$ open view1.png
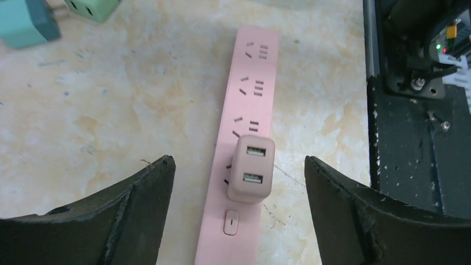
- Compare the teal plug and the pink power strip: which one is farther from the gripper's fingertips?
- The teal plug
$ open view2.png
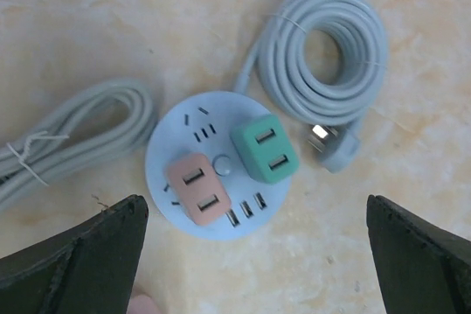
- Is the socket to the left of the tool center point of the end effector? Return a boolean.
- True
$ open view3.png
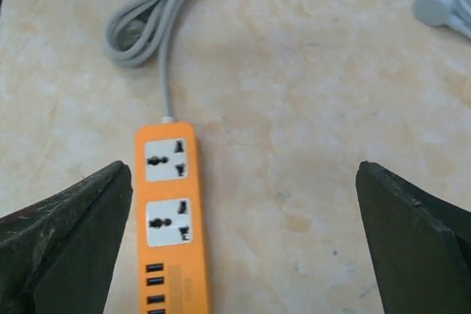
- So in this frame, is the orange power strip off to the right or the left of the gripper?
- Left
